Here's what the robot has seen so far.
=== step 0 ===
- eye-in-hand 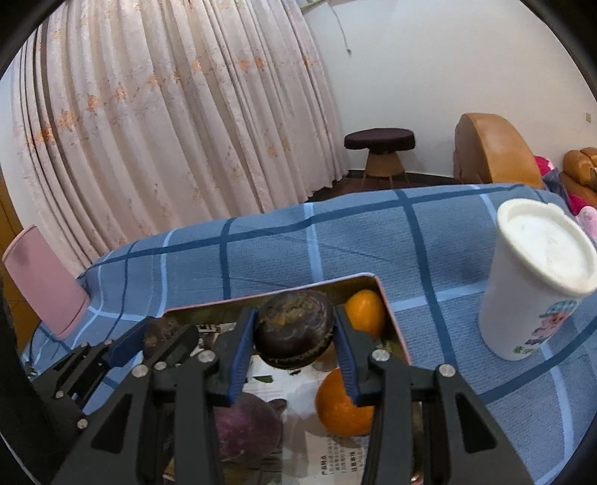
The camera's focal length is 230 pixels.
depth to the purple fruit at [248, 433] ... 92 millimeters.
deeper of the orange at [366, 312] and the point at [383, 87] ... The point at [383, 87].
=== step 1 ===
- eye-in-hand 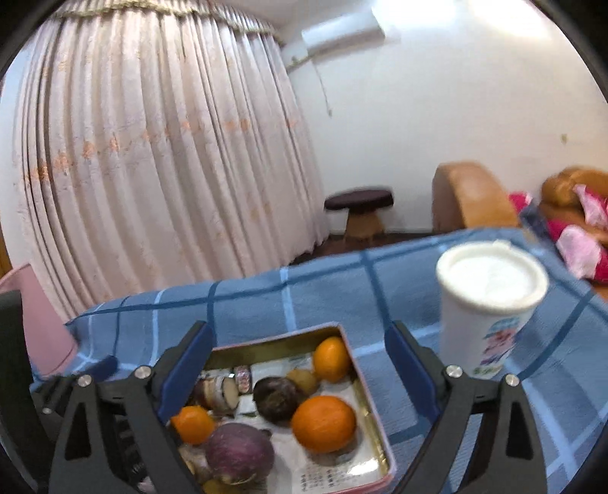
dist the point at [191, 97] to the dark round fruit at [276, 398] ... 1624 millimeters.
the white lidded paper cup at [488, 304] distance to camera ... 105 millimeters.
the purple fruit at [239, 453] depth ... 104 millimeters.
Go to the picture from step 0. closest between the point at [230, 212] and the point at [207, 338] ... The point at [207, 338].
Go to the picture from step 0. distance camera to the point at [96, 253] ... 747 millimeters.
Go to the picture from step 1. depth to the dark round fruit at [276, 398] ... 158 millimeters.
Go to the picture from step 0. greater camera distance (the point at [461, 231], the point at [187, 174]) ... The point at [187, 174].
